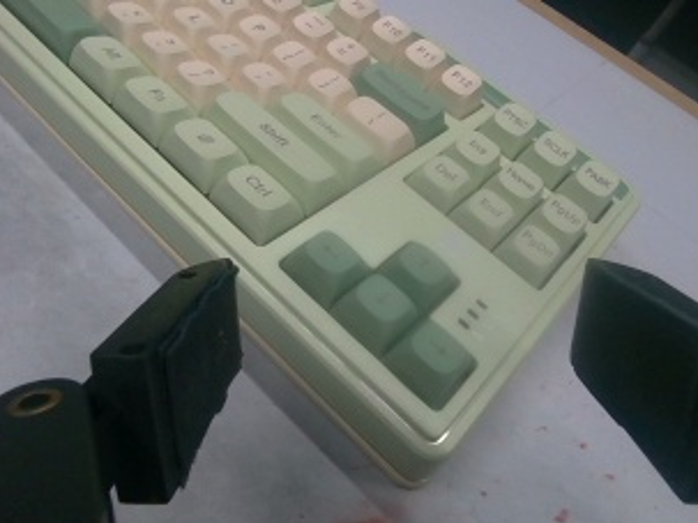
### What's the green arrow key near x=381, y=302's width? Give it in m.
roughly 0.019 m

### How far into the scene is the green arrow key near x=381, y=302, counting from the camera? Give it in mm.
Somewhere near 131 mm.

